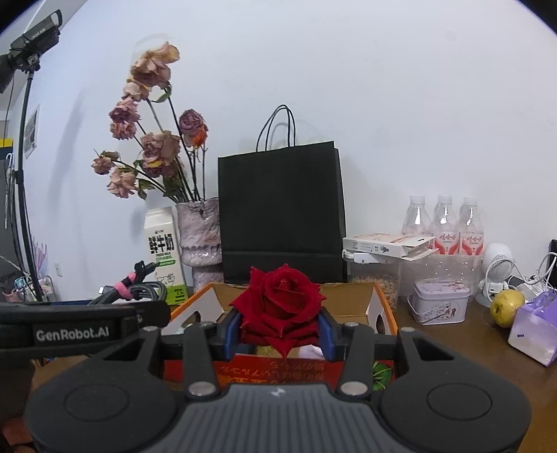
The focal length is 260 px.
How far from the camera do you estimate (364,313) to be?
464mm

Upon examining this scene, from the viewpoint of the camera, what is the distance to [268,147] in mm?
574

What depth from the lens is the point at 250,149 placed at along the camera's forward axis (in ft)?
1.934

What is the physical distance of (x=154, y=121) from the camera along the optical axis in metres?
0.660

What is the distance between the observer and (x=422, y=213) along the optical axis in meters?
0.466

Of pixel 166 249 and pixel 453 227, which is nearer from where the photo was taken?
pixel 453 227

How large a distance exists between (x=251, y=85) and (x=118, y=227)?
2.254 feet

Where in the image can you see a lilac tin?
[439,303]

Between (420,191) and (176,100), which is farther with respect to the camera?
(176,100)

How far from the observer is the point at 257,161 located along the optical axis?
483 mm

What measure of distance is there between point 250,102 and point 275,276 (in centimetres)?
57.4

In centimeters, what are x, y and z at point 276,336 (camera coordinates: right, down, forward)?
(-0.1, 4.2, 12.4)

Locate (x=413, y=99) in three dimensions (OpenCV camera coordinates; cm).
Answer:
(28.9, -32.8, 43.3)

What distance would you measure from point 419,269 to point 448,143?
281 mm

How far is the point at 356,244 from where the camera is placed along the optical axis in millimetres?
455

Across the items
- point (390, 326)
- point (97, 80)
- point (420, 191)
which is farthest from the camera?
point (97, 80)

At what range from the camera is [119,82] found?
0.689 m

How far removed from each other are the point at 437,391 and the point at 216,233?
0.543 meters

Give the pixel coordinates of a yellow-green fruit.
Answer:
(507, 307)
